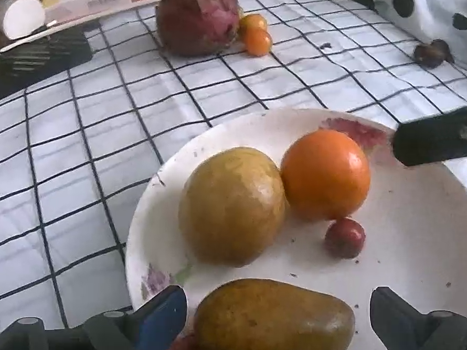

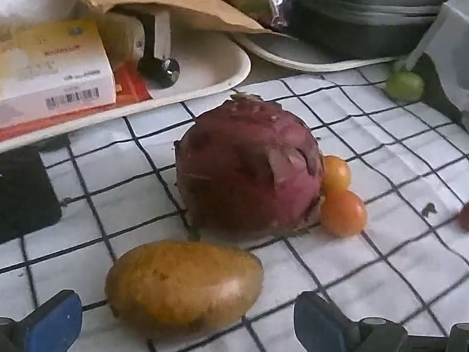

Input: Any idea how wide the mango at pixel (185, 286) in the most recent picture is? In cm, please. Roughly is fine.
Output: About 4 cm.
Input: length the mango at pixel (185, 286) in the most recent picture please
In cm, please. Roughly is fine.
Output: Around 7 cm long.
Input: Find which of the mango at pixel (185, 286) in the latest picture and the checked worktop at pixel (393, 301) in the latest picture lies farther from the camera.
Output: The checked worktop is further.
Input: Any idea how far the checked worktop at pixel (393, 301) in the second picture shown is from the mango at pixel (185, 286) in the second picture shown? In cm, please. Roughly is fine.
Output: 12 cm
